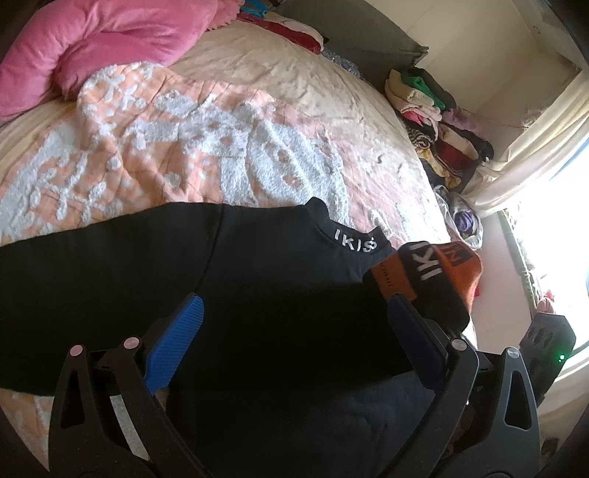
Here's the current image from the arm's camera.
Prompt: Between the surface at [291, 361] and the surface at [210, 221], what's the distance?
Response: roughly 14.6 cm

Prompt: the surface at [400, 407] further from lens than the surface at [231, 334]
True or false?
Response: true

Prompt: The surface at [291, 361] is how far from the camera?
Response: roughly 17.9 cm

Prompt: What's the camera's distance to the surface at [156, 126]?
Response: roughly 23.3 cm

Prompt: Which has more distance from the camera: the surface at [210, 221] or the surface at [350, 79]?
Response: the surface at [350, 79]

